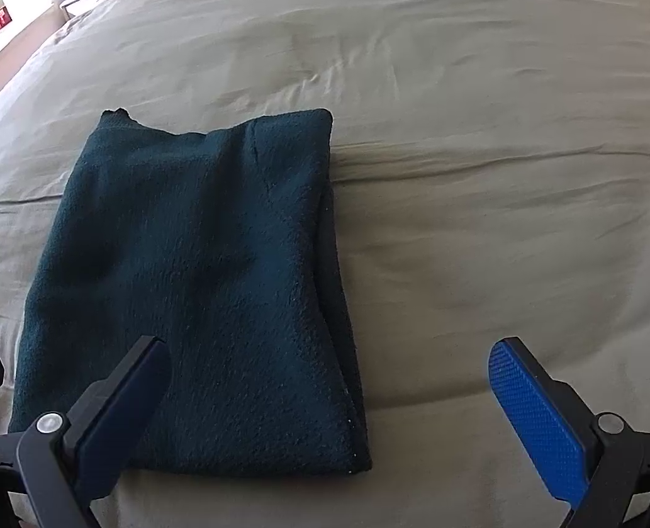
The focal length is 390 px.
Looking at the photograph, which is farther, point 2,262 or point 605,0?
point 605,0

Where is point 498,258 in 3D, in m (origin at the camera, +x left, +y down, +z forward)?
(-0.140, -0.002, 0.291)

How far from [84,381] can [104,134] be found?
0.250m

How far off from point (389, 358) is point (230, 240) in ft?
0.453

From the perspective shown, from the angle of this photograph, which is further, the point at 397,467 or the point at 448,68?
the point at 448,68

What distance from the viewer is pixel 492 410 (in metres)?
0.227

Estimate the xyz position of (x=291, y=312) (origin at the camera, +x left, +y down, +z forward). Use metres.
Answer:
(0.021, 0.030, 0.238)

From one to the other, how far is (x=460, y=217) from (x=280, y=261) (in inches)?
6.35

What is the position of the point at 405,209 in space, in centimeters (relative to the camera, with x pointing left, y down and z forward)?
(-6.9, -4.6, 32.6)

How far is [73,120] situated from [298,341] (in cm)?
53.9

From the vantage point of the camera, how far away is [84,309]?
24.2 centimetres

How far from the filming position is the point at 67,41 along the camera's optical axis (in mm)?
739

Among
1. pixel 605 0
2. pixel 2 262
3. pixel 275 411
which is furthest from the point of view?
pixel 605 0

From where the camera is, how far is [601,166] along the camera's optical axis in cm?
33.3

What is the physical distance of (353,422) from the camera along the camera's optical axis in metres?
0.206

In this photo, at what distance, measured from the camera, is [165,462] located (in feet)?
0.651

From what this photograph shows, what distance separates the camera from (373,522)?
203 mm

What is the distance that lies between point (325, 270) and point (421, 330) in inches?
3.16

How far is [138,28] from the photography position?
67.2 centimetres

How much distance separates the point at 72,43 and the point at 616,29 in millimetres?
1243

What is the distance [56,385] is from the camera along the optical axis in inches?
8.10

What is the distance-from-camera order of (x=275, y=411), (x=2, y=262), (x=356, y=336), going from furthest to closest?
(x=2, y=262) → (x=356, y=336) → (x=275, y=411)
